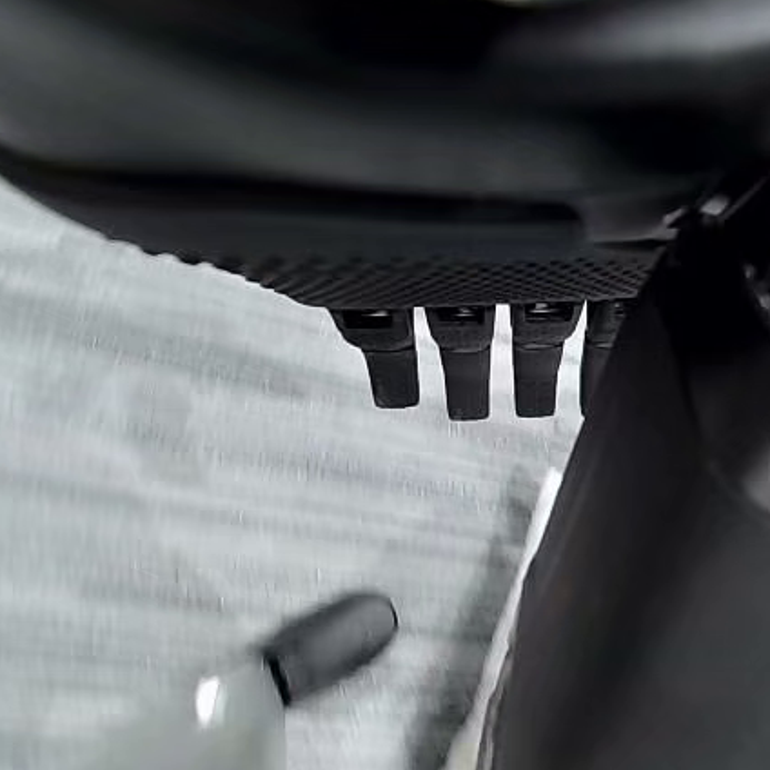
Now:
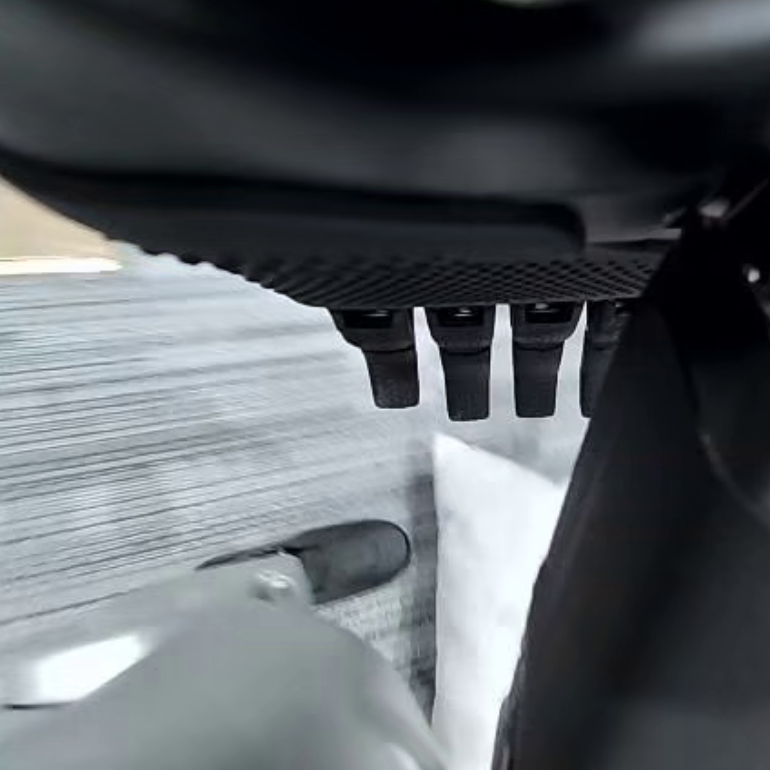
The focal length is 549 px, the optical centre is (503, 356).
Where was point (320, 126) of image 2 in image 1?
on the gripper
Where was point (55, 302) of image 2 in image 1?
hidden
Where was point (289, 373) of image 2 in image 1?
hidden
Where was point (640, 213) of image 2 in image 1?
on the gripper
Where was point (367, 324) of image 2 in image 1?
on the gripper
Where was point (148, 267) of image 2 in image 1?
hidden
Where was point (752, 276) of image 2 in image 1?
on the gripper
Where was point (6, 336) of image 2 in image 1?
hidden
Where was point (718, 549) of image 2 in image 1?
on the gripper
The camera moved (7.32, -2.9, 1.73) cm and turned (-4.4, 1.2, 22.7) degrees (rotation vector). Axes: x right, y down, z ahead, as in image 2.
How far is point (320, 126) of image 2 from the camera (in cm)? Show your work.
In image 1: it moves with the camera, so can't triangulate
Estimated depth ≈ 5.4 cm
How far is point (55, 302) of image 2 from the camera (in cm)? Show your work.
In image 1: hidden, so can't triangulate
Estimated depth ≈ 54.9 cm
